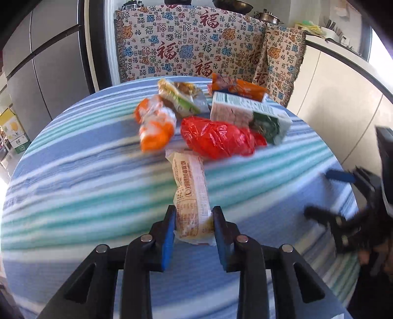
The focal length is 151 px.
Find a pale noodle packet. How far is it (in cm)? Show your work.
Location: (190, 196)
Endpoints: (173, 199), (208, 195)
Size in the image = √((208 − 173)² + (199 − 195)²) = 35 px
Physical size ≈ 2.9 cm
Depth = focal length × physical size ÷ size in the image = 151 × 2.9 ÷ 35 = 12.5 cm
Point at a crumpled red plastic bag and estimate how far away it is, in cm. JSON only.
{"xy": [216, 140], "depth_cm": 13.1}
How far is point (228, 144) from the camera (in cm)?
13.5
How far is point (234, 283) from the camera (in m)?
0.097
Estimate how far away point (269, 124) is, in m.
0.183
